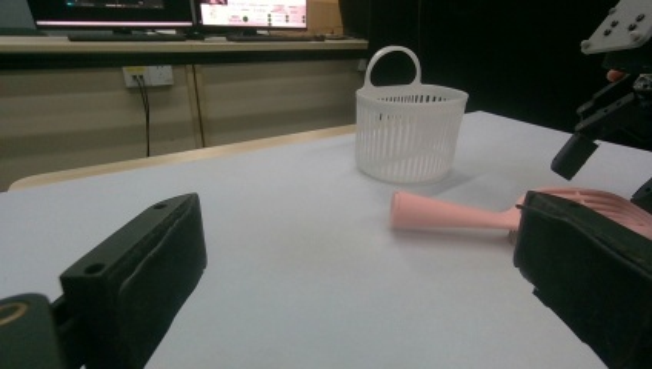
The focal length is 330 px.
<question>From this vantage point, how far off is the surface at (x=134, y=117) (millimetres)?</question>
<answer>1317 millimetres</answer>
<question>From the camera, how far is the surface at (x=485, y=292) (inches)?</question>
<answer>9.1 inches</answer>
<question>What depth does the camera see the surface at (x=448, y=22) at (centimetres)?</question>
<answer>129.3 centimetres</answer>
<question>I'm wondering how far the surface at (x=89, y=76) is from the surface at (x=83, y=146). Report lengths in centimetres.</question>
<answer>27.0 centimetres</answer>
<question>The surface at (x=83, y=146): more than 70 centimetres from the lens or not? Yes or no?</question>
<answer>Yes</answer>
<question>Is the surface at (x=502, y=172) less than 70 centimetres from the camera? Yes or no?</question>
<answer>Yes</answer>
